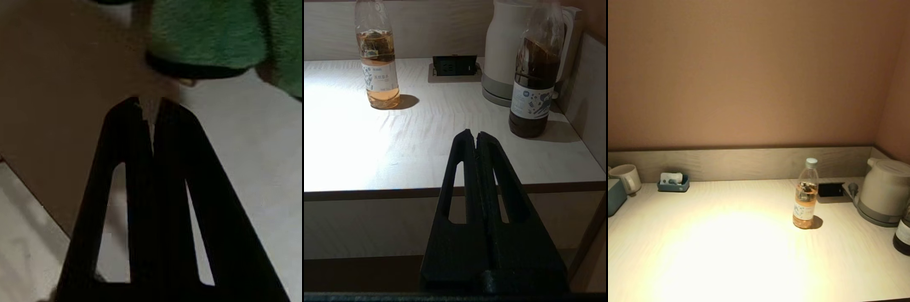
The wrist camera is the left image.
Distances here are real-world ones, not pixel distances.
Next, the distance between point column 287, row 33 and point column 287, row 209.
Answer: 9.0 cm
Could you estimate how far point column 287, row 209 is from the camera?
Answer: 27.3 cm
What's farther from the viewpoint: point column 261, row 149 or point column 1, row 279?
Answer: point column 1, row 279
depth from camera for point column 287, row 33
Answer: 22.4 cm
